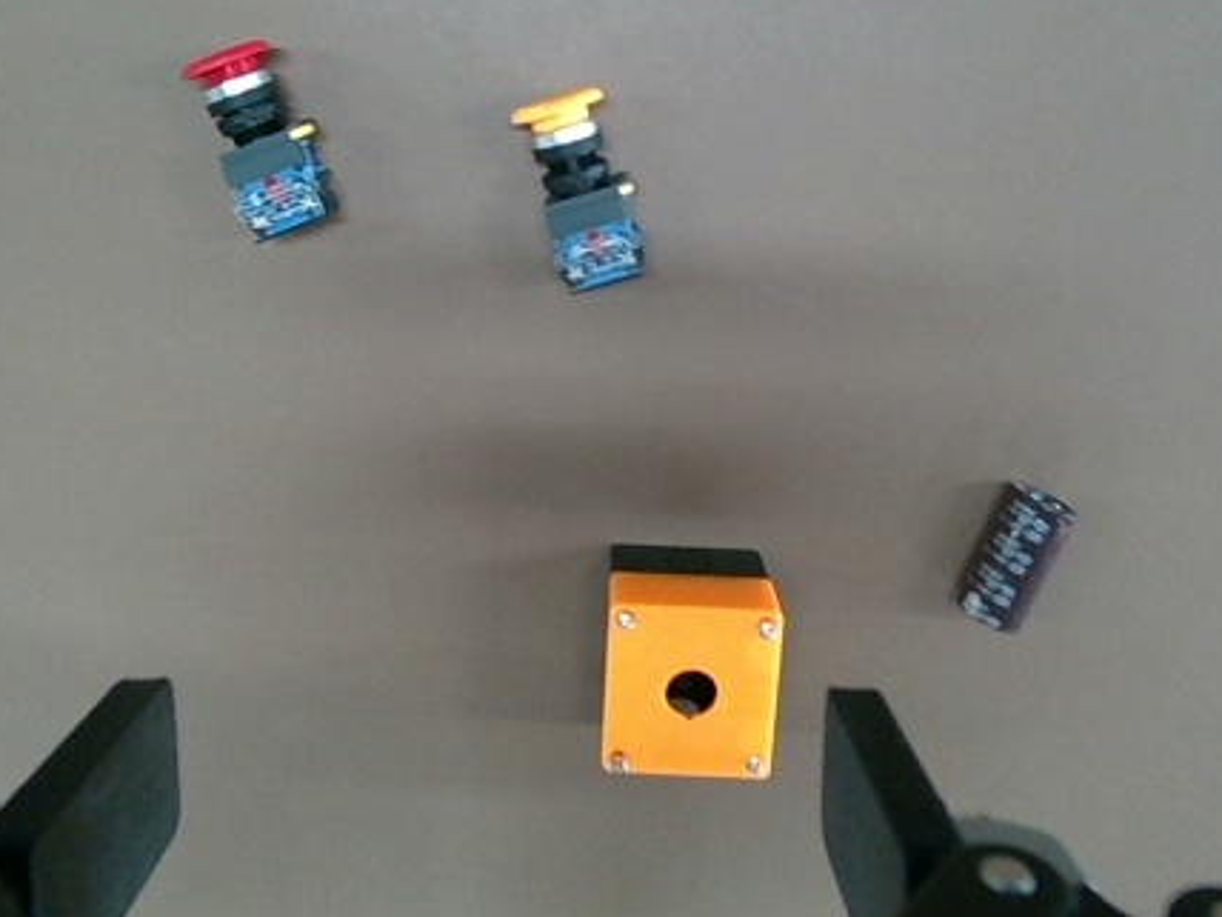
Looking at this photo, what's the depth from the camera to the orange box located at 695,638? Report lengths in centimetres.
Approx. 45.8 cm.
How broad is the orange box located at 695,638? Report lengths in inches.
Approx. 2.9 in.
